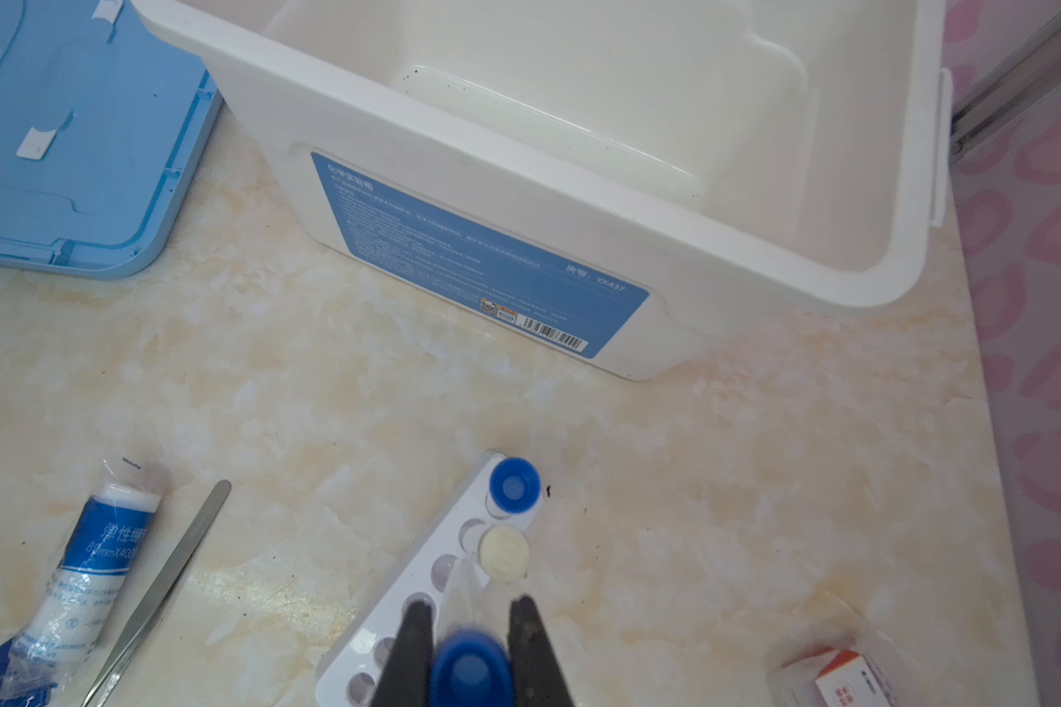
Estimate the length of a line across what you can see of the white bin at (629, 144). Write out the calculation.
Actual size ≈ 30.5 cm
Edges: (269, 162), (945, 162)
Size in pixels = 945 - 269 = 676 px
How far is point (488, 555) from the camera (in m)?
0.237
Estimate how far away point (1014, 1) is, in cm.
37.0
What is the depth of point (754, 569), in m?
0.294
